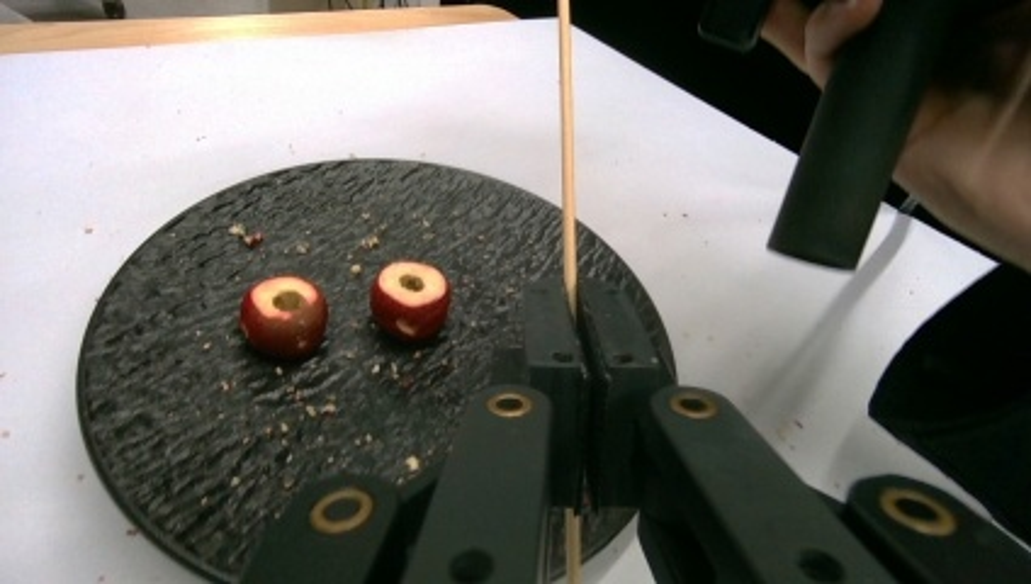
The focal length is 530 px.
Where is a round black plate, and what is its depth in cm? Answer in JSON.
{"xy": [217, 424], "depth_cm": 16.2}
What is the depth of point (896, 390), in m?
0.178
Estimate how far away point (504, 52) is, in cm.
47.2
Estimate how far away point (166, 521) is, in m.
0.134
